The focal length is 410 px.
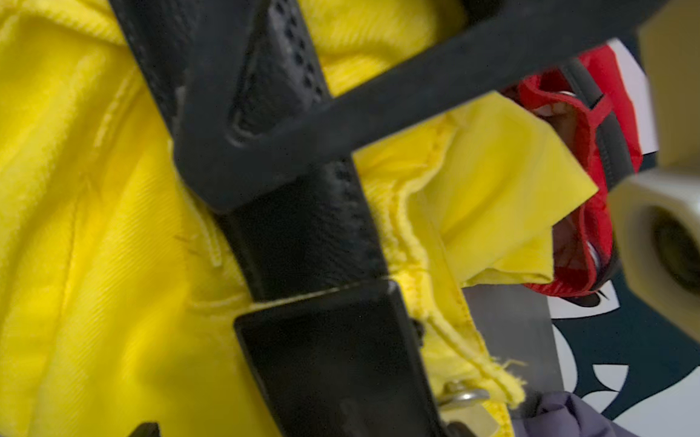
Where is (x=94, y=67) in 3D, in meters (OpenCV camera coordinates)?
(-0.053, -0.029, 0.079)

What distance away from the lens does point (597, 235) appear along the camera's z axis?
1.298 feet

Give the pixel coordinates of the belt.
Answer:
(301, 195)

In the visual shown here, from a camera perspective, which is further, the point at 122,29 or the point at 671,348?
the point at 671,348

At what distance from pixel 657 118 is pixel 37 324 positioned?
13.1cm

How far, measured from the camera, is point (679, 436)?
1.659ft

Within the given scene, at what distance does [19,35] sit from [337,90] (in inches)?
2.64

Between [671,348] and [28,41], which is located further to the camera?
[671,348]

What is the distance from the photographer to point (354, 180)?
0.071 meters

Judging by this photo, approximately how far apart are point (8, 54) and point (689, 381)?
0.651 m

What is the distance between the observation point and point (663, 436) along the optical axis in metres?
0.513

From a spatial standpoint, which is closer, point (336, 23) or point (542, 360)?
point (336, 23)

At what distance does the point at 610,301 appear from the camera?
1.822 ft

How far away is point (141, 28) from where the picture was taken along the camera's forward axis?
0.226 ft

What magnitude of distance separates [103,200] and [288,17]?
60 mm

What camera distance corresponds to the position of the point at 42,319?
0.300 ft

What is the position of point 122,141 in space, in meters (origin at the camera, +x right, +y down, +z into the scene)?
(-0.051, -0.016, 0.086)

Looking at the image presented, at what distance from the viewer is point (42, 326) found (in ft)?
0.301
